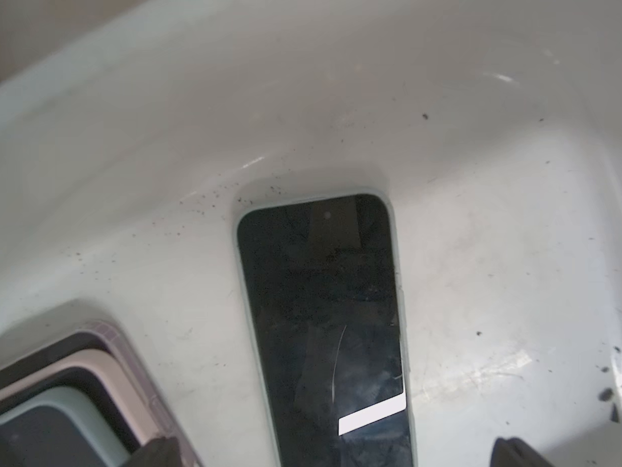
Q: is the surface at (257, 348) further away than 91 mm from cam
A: yes
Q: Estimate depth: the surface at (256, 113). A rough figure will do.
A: 15 cm
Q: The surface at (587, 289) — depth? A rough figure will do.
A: 16 cm
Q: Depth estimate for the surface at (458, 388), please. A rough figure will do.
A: 17 cm
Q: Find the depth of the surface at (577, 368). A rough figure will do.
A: 17 cm
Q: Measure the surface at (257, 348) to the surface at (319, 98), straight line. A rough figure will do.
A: 11 cm
